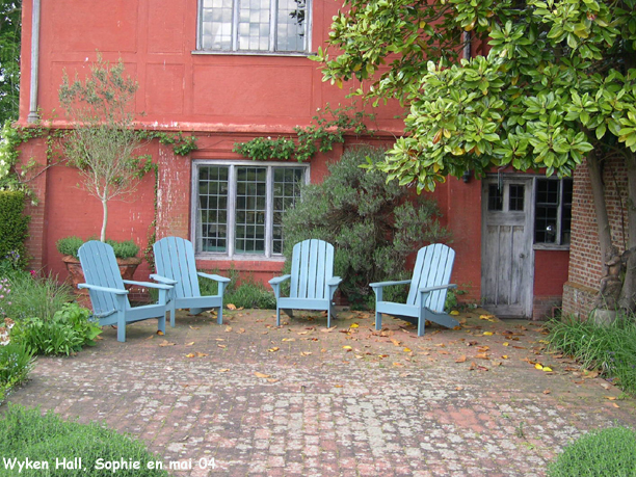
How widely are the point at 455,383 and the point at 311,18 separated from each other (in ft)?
21.6

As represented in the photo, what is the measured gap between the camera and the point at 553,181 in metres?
10.4

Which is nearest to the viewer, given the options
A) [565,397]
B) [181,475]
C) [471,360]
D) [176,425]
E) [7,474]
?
[7,474]

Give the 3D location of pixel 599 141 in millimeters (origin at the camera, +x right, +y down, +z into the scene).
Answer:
(3179, -1093, 7271)

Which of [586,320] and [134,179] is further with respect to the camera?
[134,179]

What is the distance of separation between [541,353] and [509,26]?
3403 millimetres

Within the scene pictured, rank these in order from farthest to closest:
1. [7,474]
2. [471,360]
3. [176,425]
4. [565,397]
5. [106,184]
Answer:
[106,184], [471,360], [565,397], [176,425], [7,474]

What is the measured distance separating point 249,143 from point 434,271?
3.57 metres

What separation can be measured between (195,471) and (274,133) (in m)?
6.89

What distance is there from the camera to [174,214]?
1000 cm

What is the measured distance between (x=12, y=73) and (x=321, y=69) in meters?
11.8

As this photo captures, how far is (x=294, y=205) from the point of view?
10.2 metres

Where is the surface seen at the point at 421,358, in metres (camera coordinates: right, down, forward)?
(1.06, 1.23, 6.63)

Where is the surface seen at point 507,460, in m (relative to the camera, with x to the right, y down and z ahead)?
(1.21, 1.41, 4.10)

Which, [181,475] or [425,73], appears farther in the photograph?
[425,73]

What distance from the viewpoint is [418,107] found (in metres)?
6.59

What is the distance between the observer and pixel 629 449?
326cm

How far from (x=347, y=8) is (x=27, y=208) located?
5.80 metres

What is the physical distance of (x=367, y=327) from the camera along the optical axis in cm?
817

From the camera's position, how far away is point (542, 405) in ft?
16.8

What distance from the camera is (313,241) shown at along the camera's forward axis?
8485 mm

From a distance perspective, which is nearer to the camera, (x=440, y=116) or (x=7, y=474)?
(x=7, y=474)

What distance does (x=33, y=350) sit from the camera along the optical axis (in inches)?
223
